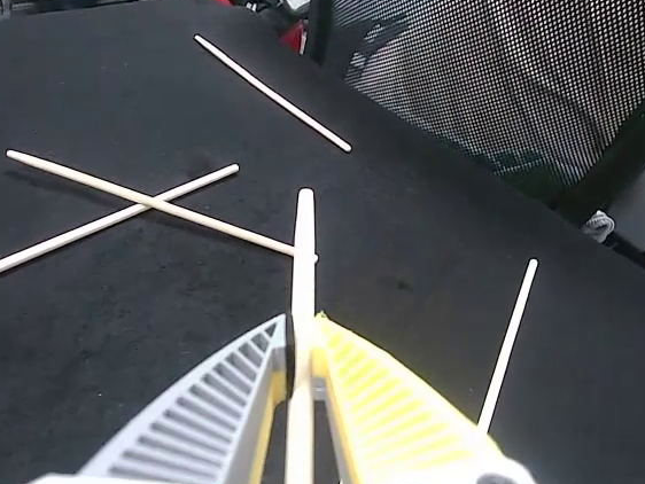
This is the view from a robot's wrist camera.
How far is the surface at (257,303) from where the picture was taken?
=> 30.1 cm from the camera.
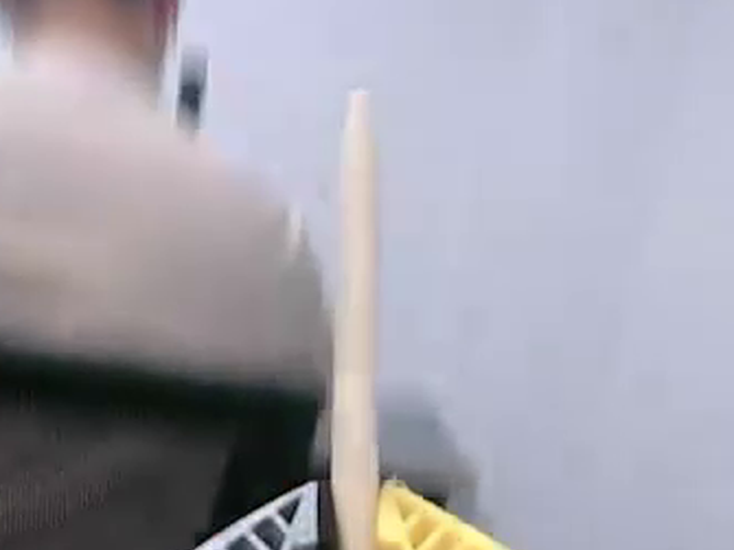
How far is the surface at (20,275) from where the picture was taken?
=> 64.0 cm from the camera.
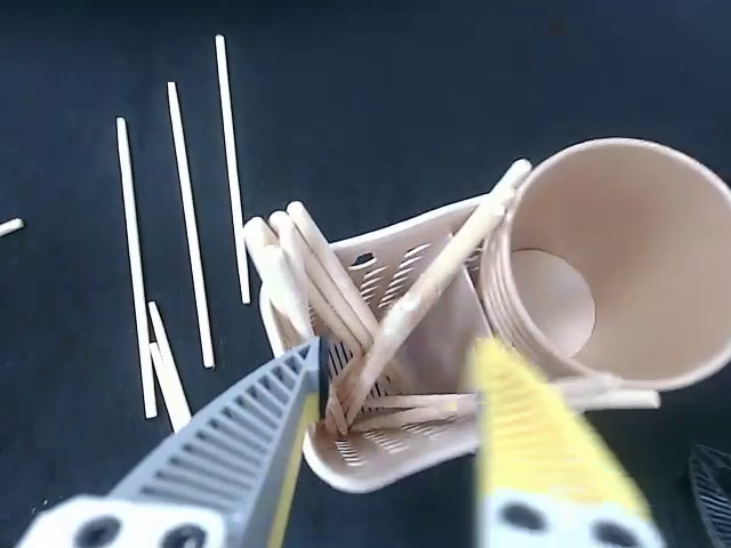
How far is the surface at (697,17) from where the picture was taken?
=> 42.2 cm from the camera.
